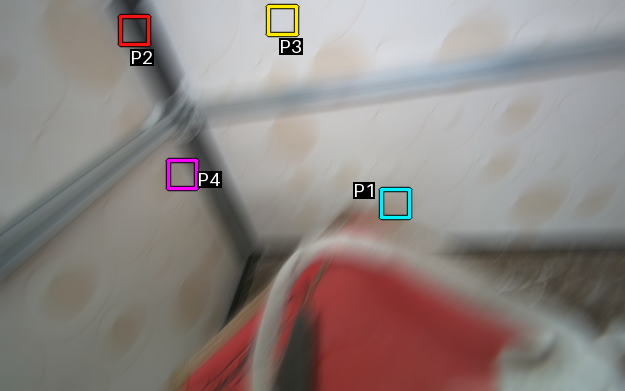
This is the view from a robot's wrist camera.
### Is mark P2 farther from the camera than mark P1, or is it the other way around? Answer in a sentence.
It would be mark P1.

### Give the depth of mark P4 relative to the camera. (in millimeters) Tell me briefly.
Roughly 532 mm.

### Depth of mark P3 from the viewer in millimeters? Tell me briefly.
Somewhere near 405 mm.

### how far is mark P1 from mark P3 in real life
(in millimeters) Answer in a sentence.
I'd say 454 mm.

